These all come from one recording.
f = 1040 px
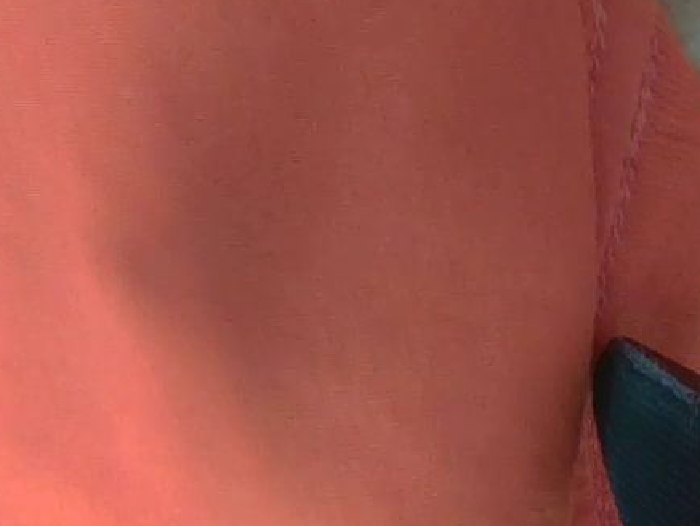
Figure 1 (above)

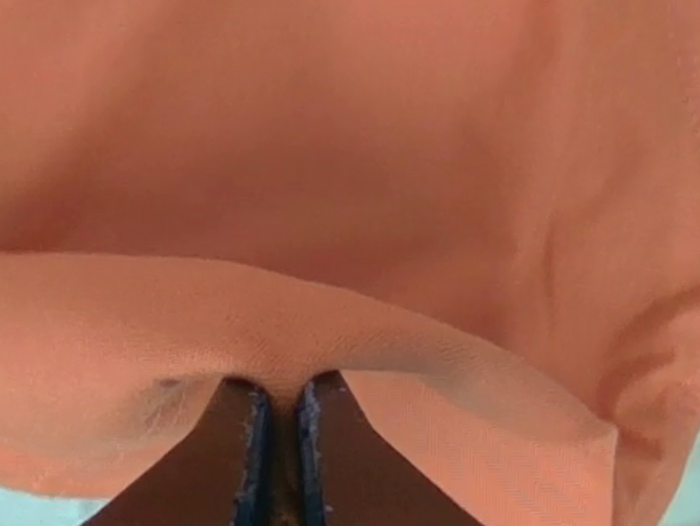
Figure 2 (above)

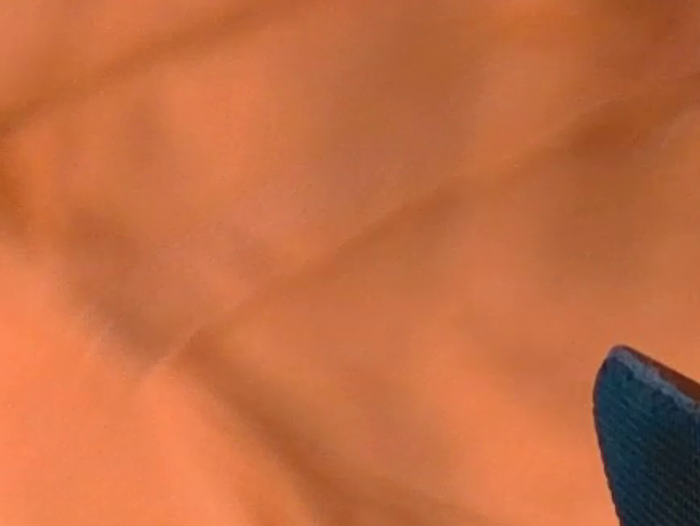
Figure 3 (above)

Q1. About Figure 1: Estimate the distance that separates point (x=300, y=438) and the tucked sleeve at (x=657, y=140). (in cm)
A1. 7.2 centimeters

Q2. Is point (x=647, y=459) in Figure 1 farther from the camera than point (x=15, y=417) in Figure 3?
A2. Nope

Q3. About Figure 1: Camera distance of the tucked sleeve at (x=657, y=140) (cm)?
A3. 14.1 centimeters

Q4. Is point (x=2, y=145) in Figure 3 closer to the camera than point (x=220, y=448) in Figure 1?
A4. Nope

